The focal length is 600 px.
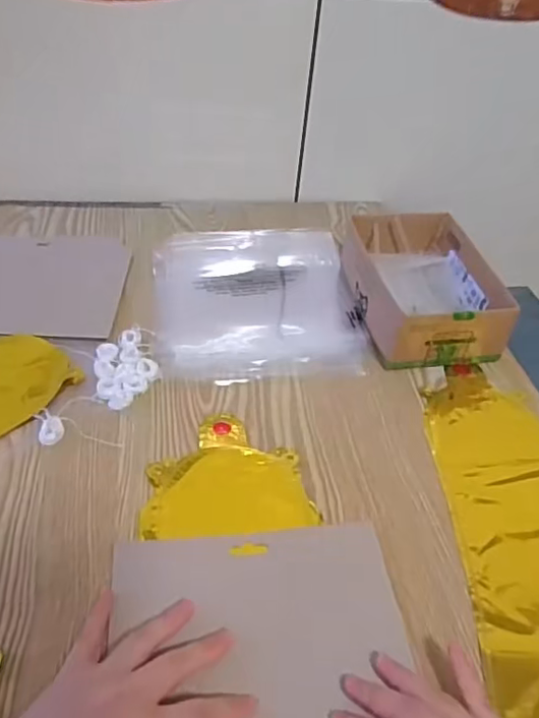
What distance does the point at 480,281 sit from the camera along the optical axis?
0.64 m

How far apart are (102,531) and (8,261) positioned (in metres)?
0.36

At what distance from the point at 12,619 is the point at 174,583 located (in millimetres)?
105

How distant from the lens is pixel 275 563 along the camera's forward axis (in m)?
0.45

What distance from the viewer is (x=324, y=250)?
738 millimetres

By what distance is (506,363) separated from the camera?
626mm

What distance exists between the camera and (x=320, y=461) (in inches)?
20.43

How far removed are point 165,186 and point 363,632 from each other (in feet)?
1.97

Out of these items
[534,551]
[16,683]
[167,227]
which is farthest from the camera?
[167,227]

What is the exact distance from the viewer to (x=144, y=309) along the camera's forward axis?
0.63m

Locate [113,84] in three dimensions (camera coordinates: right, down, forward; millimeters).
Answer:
(-192, -338, 713)

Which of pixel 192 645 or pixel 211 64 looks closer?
pixel 192 645

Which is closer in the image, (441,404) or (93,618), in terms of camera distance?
(93,618)

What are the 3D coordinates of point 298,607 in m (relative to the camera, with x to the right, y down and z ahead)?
(0.019, 0.168, 0.428)

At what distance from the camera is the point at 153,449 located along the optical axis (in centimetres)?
51.0

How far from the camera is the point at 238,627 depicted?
41.1 centimetres

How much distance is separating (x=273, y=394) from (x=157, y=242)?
27.9 centimetres

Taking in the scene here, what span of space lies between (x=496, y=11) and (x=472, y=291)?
0.36 metres

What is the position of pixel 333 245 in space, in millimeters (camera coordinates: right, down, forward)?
(79, -142, 747)

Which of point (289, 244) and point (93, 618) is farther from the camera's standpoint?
point (289, 244)

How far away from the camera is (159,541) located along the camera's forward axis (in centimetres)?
45.0

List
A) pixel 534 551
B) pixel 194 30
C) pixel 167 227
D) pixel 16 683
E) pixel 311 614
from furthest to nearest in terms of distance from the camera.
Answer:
pixel 167 227 → pixel 194 30 → pixel 534 551 → pixel 311 614 → pixel 16 683

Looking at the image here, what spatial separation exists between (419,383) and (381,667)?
10.63 inches
